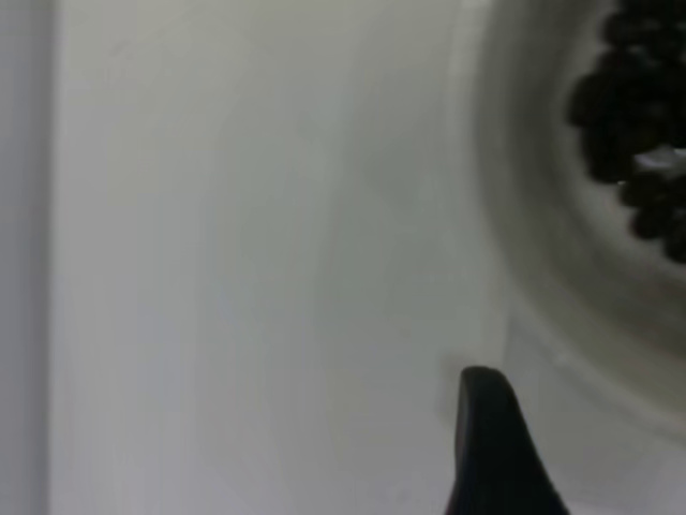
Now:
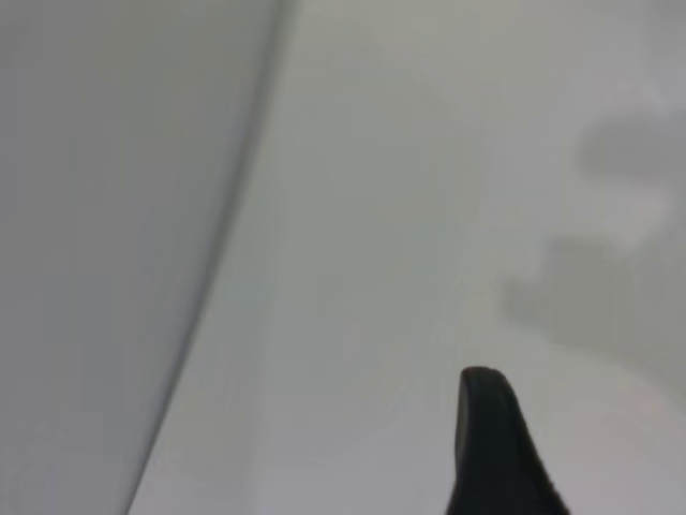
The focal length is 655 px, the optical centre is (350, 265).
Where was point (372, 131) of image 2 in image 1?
[194, 233]
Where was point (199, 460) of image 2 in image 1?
out of view
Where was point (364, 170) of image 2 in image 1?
[202, 294]
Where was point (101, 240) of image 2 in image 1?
out of view
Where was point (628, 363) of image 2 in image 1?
out of view
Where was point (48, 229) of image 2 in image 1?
out of view
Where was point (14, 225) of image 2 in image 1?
out of view
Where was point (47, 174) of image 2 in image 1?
out of view
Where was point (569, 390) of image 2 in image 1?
out of view
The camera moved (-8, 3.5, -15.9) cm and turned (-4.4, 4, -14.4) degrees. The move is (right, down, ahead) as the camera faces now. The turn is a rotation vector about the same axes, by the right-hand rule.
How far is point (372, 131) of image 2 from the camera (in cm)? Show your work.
In image 1: (194, 233)
Lens distortion: small
Without the rotation = (194, 233) rotated by (4.4, -4, 14.4) degrees = (163, 137)
Disparity in x = 163 - 372 = -209 px
Pixels from centre = 163 - 350 = -187 px
Depth = (focal length × move right - pixels from centre × move ahead) / disparity = (655 × (-8) - (-187) × (-15.9)) / (-209) = (-5240 - 2973.3) / (-209) = -8213.3 / (-209) = 39.3 cm
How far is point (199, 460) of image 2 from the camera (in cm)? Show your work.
In image 1: out of view, so can't triangulate
Depth by eye ≈ 49.9 cm
